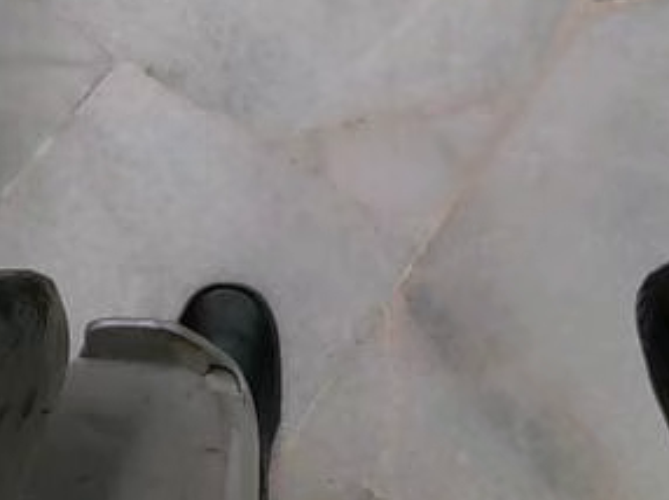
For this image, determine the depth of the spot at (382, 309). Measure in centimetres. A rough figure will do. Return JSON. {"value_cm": 63}
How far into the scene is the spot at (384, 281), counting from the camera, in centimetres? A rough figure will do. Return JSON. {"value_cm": 63}
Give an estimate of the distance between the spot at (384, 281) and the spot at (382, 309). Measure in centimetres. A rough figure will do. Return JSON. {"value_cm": 2}
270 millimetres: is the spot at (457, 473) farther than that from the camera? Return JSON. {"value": true}
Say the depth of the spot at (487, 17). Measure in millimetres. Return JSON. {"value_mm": 624}
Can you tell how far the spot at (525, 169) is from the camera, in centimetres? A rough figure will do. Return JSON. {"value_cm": 63}
